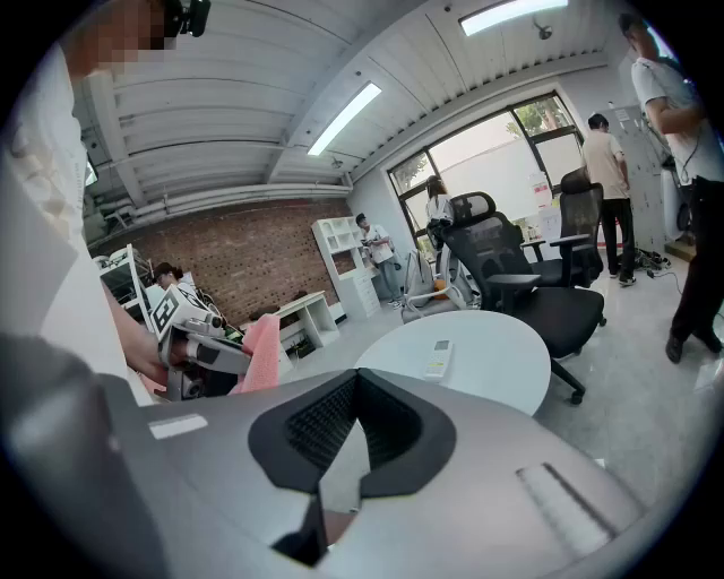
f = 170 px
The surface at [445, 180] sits 2.6 m from the camera.
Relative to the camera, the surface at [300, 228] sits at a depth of 2.8 m.
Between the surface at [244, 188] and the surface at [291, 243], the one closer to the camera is the surface at [244, 188].
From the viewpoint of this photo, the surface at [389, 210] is 3.2 m away.
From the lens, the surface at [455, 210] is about 0.9 m away.
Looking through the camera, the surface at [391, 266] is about 2.8 m away.
